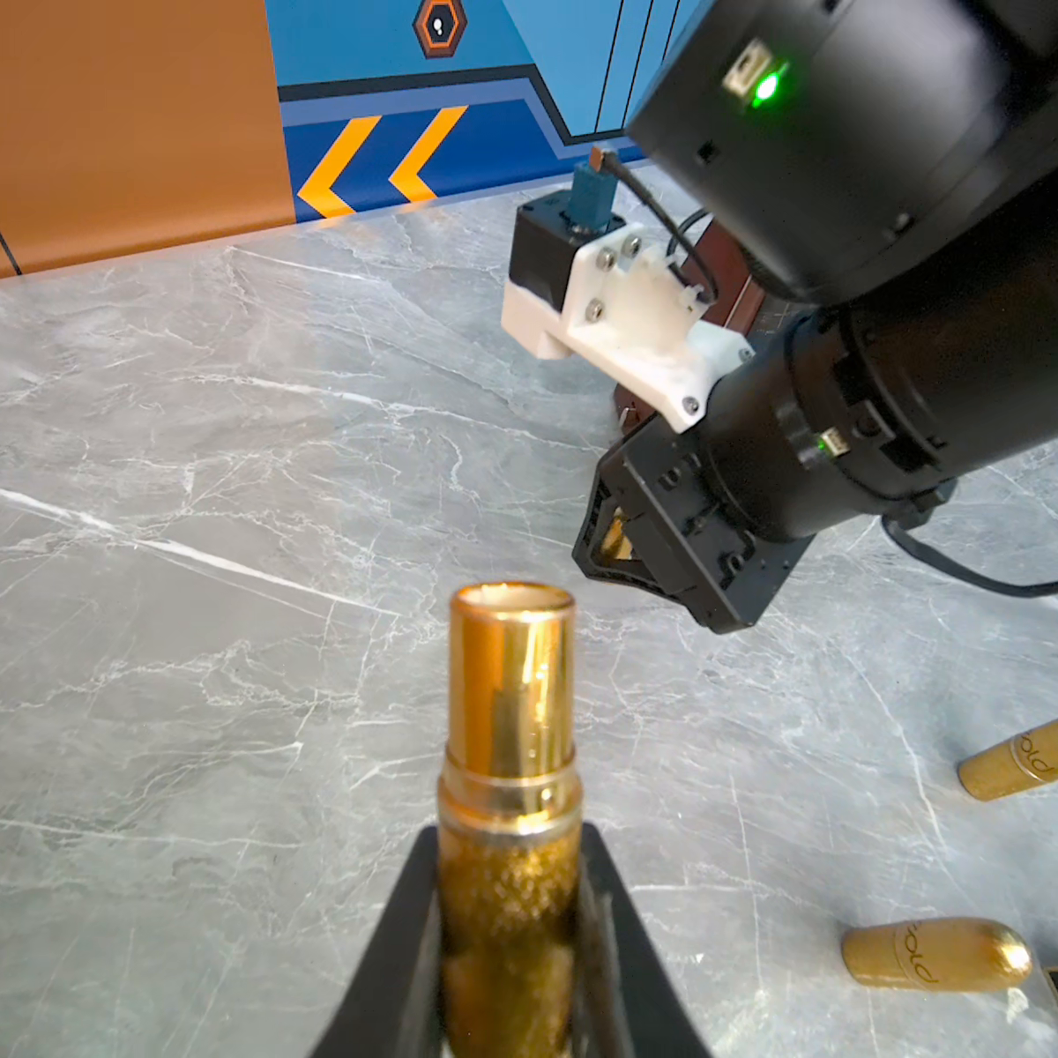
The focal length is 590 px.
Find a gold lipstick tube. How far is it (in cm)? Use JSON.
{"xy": [508, 795], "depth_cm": 7.1}
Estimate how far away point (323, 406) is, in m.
0.364
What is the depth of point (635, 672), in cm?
29.0
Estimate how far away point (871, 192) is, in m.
0.106
